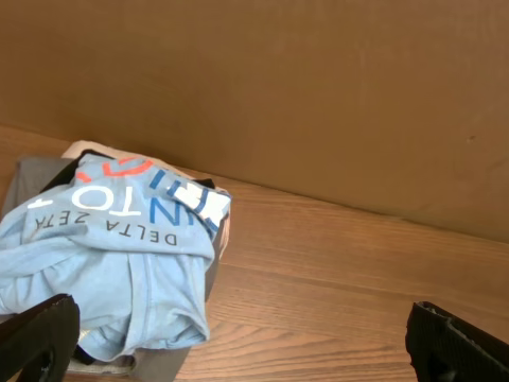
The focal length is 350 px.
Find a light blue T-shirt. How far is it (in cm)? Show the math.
Pixel: (103, 242)
Edge pixels: (8, 214), (204, 291)
Apparent size = sqrt((204 - 8)^2 + (291 - 214)^2) = 211 px
Actual size ≈ 21.6 cm
Distance from the camera = focal length * actual size / apparent size = 350 * 21.6 / 211 = 35.8 cm
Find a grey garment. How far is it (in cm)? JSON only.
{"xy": [157, 364], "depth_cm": 41.4}
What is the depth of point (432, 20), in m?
0.358
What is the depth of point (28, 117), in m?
0.536
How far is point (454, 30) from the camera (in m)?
0.366
